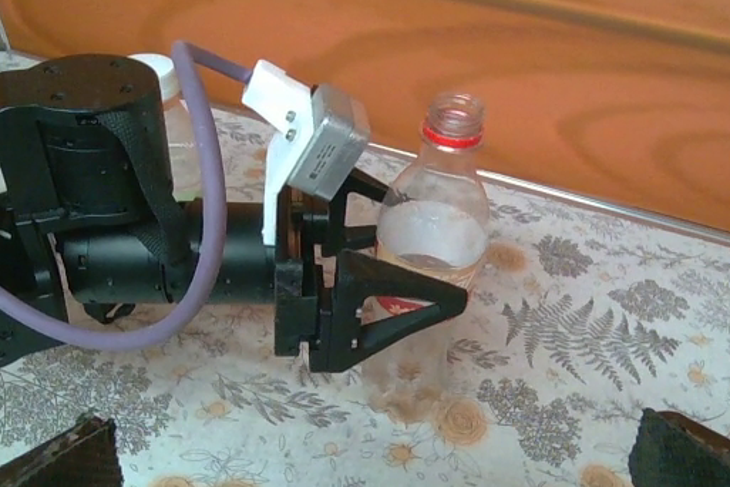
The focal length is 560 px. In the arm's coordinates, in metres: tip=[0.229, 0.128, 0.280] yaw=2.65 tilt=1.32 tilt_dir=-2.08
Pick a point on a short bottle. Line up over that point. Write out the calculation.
Short bottle: pixel (434, 204)
Where the gripper would land: below the image
Gap right in the image ≈ 0.040 m
Gap up in the image ≈ 0.187 m
Image right, in the arm's axes = (cos(yaw), sin(yaw)) = (cos(2.65), sin(2.65)) = (-0.882, 0.472)
Image up, in the arm's axes = (-sin(yaw), cos(yaw)) = (-0.472, -0.882)
Move = gap right × image right + gap up × image up = 0.040 × (-0.882, 0.472) + 0.187 × (-0.472, -0.882) = (-0.124, -0.146) m
Goal = tip + move = (0.229, 0.128) + (-0.124, -0.146) = (0.105, -0.018) m
Distance to move = √((-0.124)² + (-0.146)²) = 0.192 m
Lined up already (within 0.02 m)? 0.192 ≥ 0.02, so no
